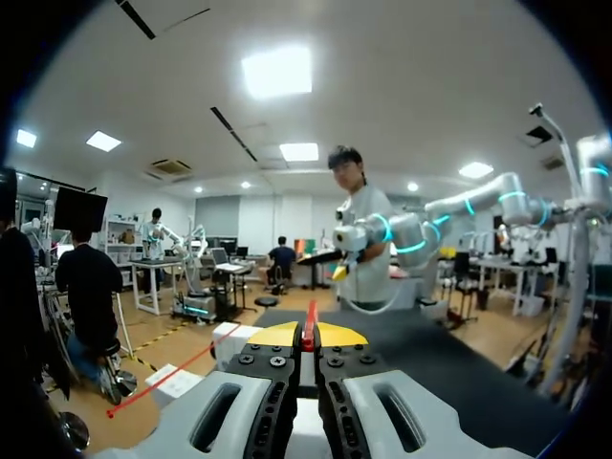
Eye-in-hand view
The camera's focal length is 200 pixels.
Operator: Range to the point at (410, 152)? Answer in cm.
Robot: I'd say 303.3 cm.
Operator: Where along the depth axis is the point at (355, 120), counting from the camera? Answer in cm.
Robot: Depth: 230.7 cm.
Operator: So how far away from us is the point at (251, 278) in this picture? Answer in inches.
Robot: Its depth is about 206.3 in.
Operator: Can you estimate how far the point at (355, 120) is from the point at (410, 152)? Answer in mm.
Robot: The distance is about 1379 mm.
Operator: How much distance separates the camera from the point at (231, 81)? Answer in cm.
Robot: Approximately 146.3 cm.
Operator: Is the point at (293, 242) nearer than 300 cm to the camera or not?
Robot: no
